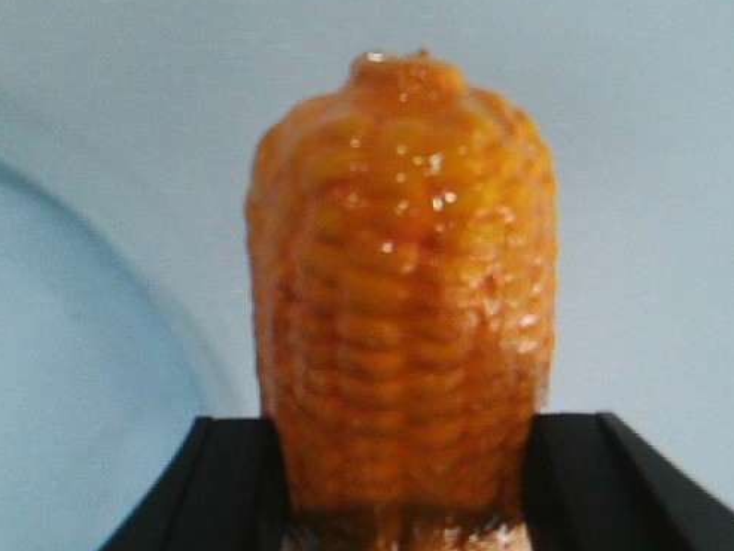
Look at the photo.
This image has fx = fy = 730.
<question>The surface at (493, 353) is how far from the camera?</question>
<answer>roughly 0.097 m</answer>
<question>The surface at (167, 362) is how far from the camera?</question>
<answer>roughly 0.193 m</answer>
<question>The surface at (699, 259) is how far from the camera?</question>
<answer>roughly 0.186 m</answer>
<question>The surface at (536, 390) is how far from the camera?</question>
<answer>roughly 0.111 m</answer>
